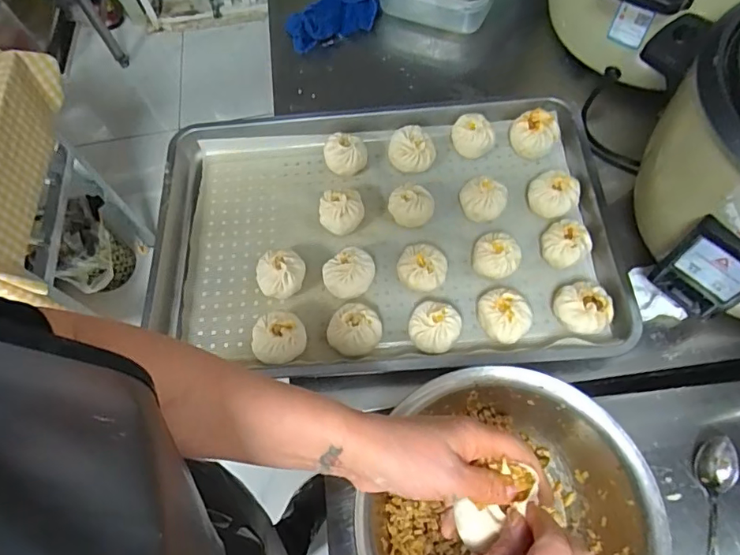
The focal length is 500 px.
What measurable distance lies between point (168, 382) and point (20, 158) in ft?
3.12

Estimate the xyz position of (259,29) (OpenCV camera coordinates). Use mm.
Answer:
(-459, -1028, 2066)

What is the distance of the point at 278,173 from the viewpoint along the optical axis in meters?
0.75

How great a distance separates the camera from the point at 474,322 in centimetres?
62.3

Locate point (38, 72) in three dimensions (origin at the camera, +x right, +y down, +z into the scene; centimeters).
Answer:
(-74.6, -46.2, 112.2)

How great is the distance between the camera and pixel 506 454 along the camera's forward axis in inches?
14.08

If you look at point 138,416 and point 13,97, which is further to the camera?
point 13,97

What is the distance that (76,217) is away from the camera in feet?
4.72

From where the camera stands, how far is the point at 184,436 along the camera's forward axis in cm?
34.9

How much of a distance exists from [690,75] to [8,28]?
2.28 m

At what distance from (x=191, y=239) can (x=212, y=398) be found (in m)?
0.41

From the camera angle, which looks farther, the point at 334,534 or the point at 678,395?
the point at 678,395

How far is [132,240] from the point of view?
1.62 meters

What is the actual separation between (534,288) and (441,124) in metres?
0.28

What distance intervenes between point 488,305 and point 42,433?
472 mm

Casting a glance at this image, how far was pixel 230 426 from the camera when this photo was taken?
0.35 metres

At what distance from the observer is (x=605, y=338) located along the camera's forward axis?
0.58 metres

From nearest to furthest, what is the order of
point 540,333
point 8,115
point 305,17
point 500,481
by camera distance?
point 500,481 → point 540,333 → point 305,17 → point 8,115

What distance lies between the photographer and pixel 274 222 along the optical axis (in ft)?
2.32

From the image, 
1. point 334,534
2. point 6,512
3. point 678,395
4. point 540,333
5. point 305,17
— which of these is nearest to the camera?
point 6,512

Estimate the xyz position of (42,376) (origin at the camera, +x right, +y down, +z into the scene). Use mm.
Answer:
(-140, 42, 213)

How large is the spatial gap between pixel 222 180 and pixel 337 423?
50.7 centimetres

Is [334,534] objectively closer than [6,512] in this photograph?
No
